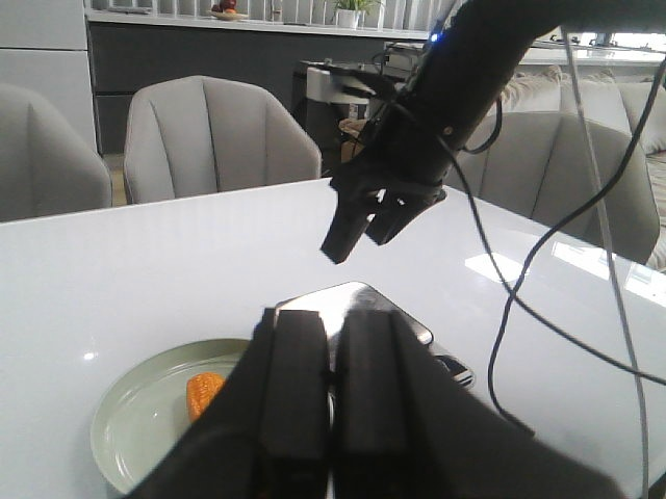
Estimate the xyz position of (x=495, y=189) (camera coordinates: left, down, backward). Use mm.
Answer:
(-402, -91, -1271)

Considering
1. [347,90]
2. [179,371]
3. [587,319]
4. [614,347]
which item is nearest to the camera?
[347,90]

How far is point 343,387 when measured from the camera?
89 millimetres

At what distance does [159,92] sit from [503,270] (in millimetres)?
884

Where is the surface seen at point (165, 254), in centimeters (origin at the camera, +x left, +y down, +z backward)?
(24.6, 4.1, -75.0)

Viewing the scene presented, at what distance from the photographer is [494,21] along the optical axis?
31.9 cm

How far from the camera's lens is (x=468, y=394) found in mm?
81

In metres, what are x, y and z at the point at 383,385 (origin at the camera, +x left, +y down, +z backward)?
(-0.009, 0.028, -0.090)

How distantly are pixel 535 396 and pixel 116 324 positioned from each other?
1.520ft

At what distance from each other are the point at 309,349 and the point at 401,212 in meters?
0.34

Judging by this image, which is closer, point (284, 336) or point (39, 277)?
point (284, 336)

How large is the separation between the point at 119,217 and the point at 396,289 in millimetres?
478

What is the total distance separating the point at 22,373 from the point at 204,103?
90.0 centimetres

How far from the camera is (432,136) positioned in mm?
352

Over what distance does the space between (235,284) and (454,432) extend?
2.079 ft

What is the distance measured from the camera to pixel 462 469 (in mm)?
64

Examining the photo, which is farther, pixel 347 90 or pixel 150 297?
pixel 150 297

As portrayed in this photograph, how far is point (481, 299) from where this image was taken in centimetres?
70.1

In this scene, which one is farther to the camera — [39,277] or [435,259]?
[435,259]

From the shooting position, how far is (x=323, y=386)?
8.7 centimetres

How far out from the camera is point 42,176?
103.0cm

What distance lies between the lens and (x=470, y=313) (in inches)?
26.31

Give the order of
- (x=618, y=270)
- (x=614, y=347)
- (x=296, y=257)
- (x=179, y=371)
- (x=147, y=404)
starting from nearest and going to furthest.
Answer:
(x=147, y=404) → (x=179, y=371) → (x=614, y=347) → (x=296, y=257) → (x=618, y=270)
